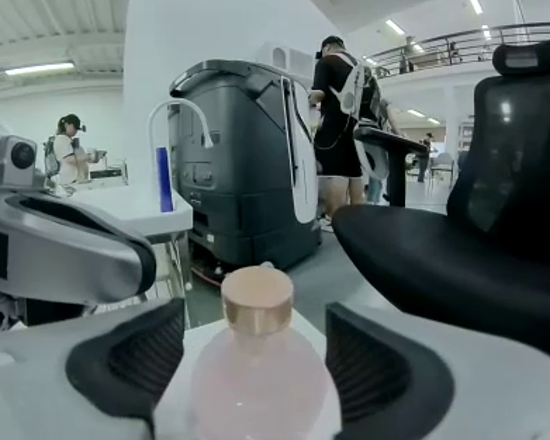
Input: What distance is pixel [308, 220] from the camera at?
[A] 189 centimetres
[B] 120 centimetres
[C] 297 centimetres
Output: [B]
Input: How much farther from the camera is pixel [356, 276] than pixel [215, 184]?
[A] 29 centimetres
[B] 44 centimetres
Output: [A]
Input: How much depth separates pixel [275, 241] from pixel [97, 80]?
[A] 232 centimetres
[B] 163 centimetres
Output: [B]
Input: Of pixel [208, 97] and pixel [117, 45], which sits deeper in the scene?
[A] pixel [208, 97]
[B] pixel [117, 45]
Output: [B]
Input: Not the pixel distance, the real one: how far is pixel [275, 241] from pixel [308, 220]?
[A] 13 centimetres
[B] 27 centimetres
Output: [B]
